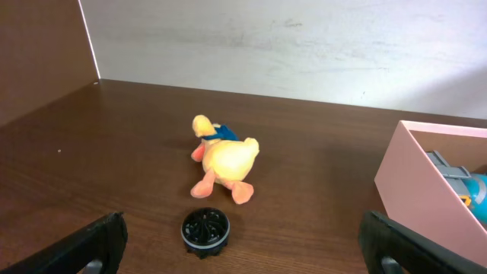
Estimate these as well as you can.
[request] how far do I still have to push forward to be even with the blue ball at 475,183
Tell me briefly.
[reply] Roughly 16.2cm ahead of the tips.
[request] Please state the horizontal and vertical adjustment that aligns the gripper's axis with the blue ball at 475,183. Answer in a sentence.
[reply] Move 27.0cm to the right and 10.1cm down.
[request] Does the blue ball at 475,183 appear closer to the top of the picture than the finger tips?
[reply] Yes.
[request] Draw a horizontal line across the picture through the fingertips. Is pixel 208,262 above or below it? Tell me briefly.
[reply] In the picture, pixel 208,262 is below the fingertips.
